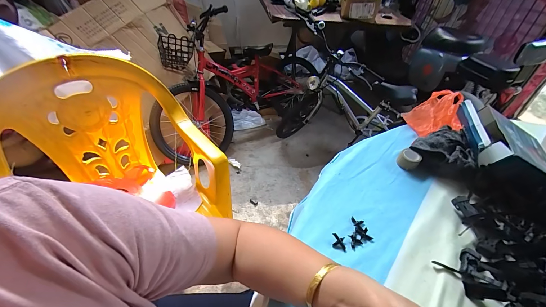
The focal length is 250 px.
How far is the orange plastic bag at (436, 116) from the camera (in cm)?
56.9
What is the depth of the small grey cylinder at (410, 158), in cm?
47.8
